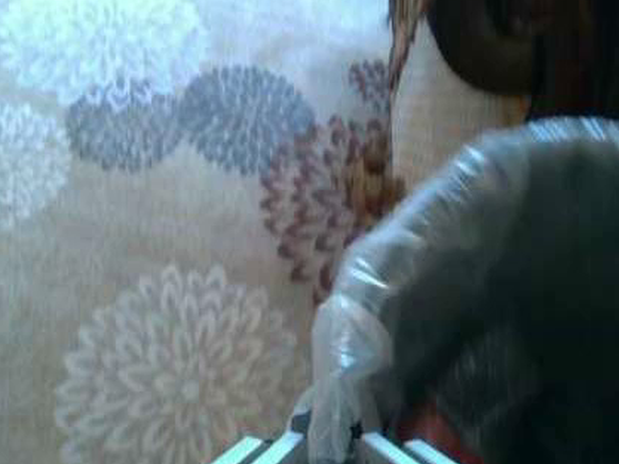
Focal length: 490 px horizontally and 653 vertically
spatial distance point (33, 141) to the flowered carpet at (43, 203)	0.157 m
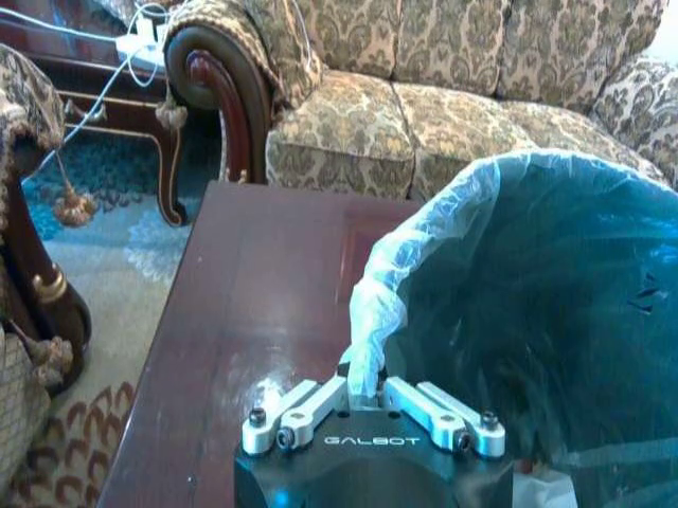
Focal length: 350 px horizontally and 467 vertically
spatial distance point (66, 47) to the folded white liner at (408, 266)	1.461 m
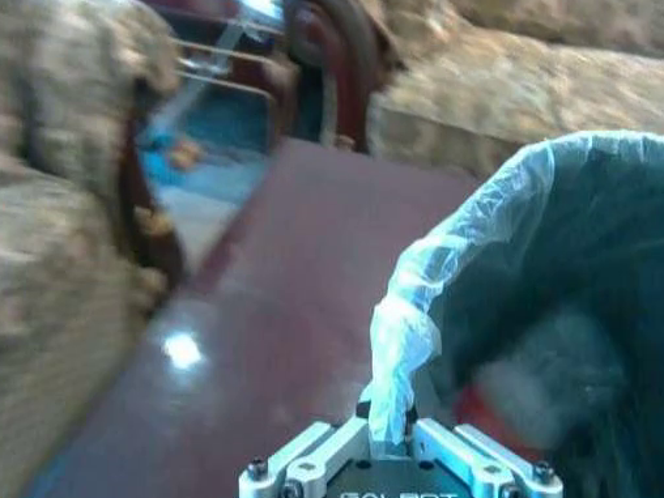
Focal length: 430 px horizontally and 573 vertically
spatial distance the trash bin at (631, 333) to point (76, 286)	0.983 m
